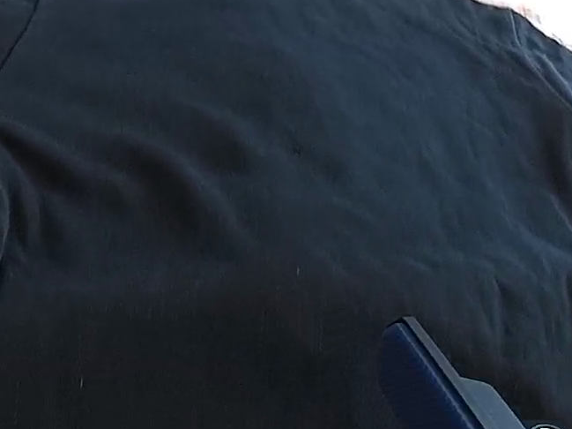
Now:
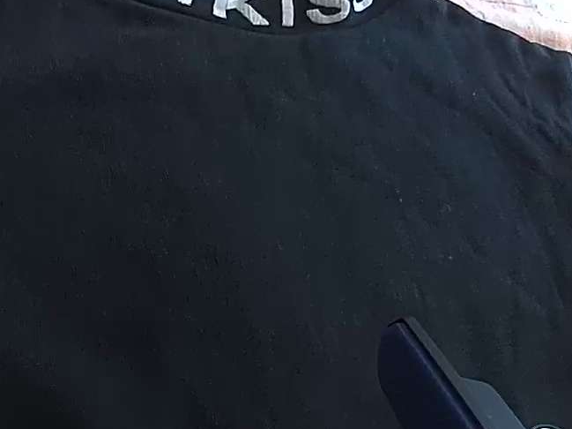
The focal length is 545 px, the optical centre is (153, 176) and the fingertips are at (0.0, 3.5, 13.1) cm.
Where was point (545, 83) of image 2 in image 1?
[489, 23]
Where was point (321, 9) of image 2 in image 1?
out of view
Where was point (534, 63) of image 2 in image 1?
[482, 13]
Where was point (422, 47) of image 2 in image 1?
[403, 0]
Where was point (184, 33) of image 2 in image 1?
out of view
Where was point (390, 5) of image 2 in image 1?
out of view
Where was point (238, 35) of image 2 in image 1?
out of view
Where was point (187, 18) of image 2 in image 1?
out of view
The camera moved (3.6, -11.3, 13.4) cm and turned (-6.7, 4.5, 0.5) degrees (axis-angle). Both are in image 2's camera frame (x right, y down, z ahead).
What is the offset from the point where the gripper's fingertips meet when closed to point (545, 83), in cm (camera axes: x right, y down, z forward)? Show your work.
Match in image 1: (489, 23)
Lens distortion: too large to triangulate
Estimated depth ~ 21.5 cm
Right of the camera ~ 19.4 cm
Down from the camera ~ -4.6 cm
From the fingertips = (right, down, depth) - fingertips = (19.4, -4.6, 21.5) - (0.0, 3.5, 13.1) = (19.4, -8.1, 8.4) cm
Would the fingertips close on that exact spot? no
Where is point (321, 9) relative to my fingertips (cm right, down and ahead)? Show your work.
Match in image 1: out of view, so can't triangulate
Estimated depth ~ 20.5 cm
Right of the camera ~ 6.8 cm
Down from the camera ~ -6.7 cm
From the fingertips = (right, down, depth) - fingertips = (6.8, -6.7, 20.5) - (0.0, 3.5, 13.1) = (6.8, -10.2, 7.4) cm
Would the fingertips close on that exact spot? no
